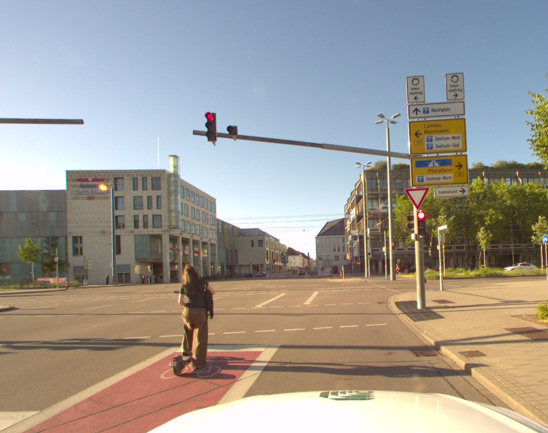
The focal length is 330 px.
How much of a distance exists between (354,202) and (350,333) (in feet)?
210

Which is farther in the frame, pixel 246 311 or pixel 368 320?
pixel 246 311

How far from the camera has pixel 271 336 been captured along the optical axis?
23.3 ft

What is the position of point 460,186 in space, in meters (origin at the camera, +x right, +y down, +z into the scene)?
(6.21, -1.05, 10.21)

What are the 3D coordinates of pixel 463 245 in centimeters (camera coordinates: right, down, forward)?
(3882, 543, 6133)

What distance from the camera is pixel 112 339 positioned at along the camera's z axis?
783cm

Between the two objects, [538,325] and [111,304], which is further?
[111,304]

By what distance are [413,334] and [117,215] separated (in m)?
69.6

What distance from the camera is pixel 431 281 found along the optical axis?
2374 cm

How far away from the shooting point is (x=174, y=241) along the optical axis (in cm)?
7701

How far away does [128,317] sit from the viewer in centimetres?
1146

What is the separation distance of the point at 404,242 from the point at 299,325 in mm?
60691

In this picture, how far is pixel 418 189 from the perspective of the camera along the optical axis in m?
10.7

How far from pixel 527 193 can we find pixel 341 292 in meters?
51.2

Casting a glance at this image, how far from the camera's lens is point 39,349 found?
23.6 ft

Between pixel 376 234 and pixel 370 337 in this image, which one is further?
pixel 376 234

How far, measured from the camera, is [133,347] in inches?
267

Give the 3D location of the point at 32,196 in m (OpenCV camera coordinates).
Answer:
(-42.16, -2.64, 71.52)

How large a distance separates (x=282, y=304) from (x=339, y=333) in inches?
257

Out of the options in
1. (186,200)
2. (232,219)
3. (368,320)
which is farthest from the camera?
(186,200)

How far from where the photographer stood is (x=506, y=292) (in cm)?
1310

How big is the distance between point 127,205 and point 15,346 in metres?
64.9

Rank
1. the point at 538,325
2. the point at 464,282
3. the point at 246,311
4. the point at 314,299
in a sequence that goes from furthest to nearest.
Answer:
the point at 464,282 → the point at 314,299 → the point at 246,311 → the point at 538,325
